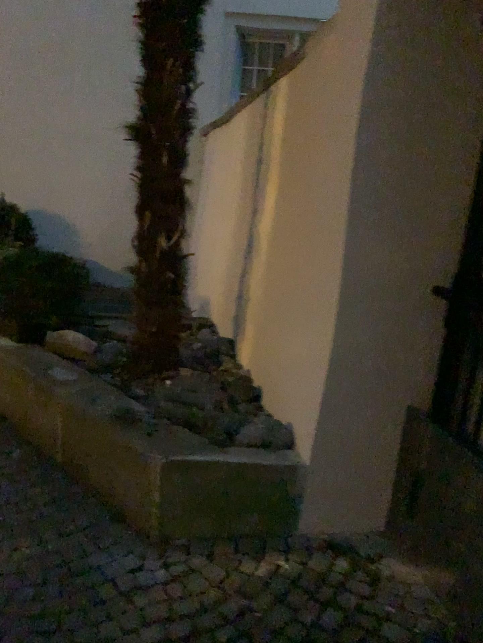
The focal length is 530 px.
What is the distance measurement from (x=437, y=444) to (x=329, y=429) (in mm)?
399

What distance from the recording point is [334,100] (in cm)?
212

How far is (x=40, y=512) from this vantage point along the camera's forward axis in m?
2.33

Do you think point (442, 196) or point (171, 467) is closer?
point (442, 196)

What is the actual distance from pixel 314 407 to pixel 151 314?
1.23 metres

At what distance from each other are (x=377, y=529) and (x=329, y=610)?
509 millimetres

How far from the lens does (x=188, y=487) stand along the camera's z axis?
2.12 metres

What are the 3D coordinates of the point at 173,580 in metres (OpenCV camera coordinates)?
(-0.24, 0.96, 1.93)

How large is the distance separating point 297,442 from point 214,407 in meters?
0.49

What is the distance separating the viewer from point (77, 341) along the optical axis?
3334mm

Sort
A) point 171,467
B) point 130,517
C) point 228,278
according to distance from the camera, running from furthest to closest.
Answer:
point 228,278 > point 130,517 > point 171,467

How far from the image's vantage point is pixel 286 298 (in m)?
2.72

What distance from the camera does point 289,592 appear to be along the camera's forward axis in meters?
1.87

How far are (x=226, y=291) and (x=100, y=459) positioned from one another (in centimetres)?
226

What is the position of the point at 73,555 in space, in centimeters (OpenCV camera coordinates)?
(-65, 93, 207)

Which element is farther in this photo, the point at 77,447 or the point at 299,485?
the point at 77,447

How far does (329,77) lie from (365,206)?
2.17 feet

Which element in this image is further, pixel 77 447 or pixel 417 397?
pixel 77 447

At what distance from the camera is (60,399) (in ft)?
9.05

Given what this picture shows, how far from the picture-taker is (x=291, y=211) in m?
2.80

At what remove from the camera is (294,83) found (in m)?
2.89

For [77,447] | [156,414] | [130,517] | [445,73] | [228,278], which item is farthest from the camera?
[228,278]

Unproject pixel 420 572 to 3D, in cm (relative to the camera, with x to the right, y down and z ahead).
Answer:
(66, 96, 197)
